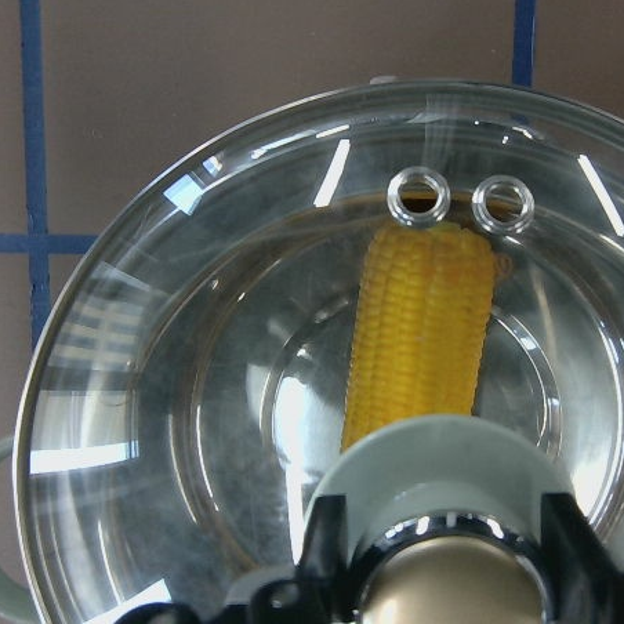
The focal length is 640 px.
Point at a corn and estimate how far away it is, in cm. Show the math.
Position in the image: (414, 336)
Endpoints: (354, 329), (482, 352)
Apparent span = √((482 − 354)² + (352 − 329)²) = 130 px
True span ≈ 5.0 cm
Distance = focal length × true span ÷ apparent span = 640 × 5.0 ÷ 130 = 24.6 cm
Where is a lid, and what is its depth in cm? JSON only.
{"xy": [199, 374], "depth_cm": 23.4}
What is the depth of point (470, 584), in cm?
12.7
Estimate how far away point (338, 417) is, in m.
0.289
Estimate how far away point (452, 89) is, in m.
0.190
